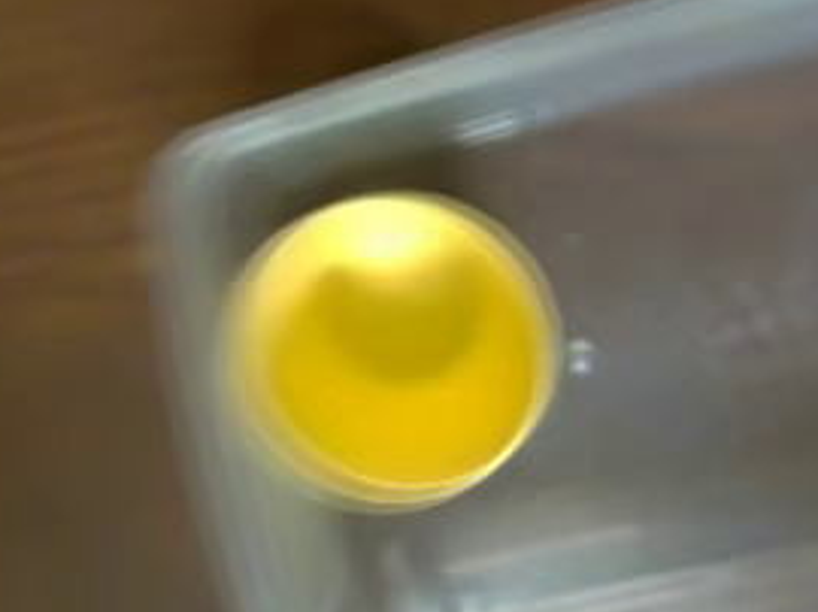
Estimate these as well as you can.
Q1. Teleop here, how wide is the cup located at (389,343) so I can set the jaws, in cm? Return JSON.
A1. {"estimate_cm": 8.1}

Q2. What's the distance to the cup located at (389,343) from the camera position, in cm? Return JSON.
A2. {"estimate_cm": 27.0}

